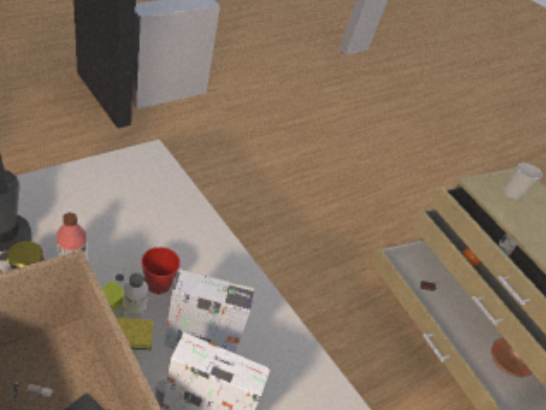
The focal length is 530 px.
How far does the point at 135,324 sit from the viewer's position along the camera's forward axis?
108.5 cm

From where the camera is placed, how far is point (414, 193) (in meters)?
2.694

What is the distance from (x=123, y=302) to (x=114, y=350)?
26.1 cm

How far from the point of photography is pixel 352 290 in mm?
2159

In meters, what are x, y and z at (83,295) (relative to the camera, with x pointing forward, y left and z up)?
(1.003, 0.380, -0.181)

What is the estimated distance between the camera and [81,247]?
109.8 cm

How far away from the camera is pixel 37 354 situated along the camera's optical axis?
1000mm

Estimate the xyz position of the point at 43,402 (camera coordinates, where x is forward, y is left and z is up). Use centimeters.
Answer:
(93.4, 44.2, -38.3)

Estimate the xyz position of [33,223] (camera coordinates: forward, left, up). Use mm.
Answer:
(1248, 601, -43)

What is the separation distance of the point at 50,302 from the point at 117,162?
1.917 ft

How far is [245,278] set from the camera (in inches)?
50.53

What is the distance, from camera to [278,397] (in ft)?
3.532

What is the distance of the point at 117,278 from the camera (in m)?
1.188

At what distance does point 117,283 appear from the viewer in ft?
3.872

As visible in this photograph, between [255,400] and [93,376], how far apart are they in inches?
14.34
